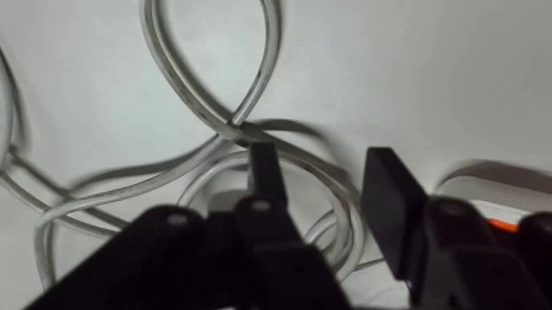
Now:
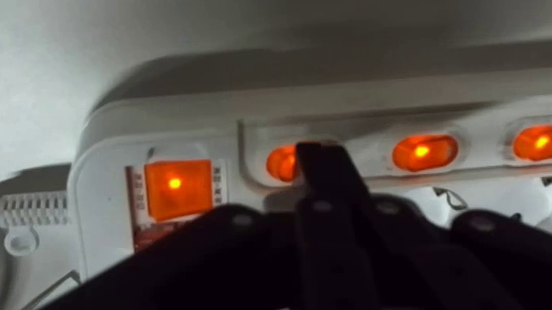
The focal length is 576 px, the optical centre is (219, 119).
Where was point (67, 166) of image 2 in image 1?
hidden
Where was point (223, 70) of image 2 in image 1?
[532, 176]
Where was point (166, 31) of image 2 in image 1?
[508, 147]
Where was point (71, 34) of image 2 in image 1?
[455, 134]
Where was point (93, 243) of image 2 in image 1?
hidden
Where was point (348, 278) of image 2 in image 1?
on the gripper
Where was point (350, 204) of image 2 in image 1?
on the gripper
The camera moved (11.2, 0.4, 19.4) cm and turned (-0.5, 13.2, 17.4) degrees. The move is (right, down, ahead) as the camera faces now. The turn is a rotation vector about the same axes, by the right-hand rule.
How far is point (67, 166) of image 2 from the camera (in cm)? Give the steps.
Same point in image 1: hidden, so can't triangulate
Depth ≈ 22.2 cm
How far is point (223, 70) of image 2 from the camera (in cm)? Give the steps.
Same point in image 1: (532, 176)
Lens distortion: small
With the camera's turn undone = (532, 176) rotated by (0.5, -13.2, -17.4) degrees = (380, 97)
Disparity in x = 380 - 223 = 157 px
Pixels from centre = 380 - 219 = 161 px
Depth = (focal length * move right - pixels from centre * move ahead) / disparity = (576 * 11.2 - 161 * 19.4) / 157 = (6451.2 - 3123.4) / 157 = 3327.8 / 157 = 21.2 cm
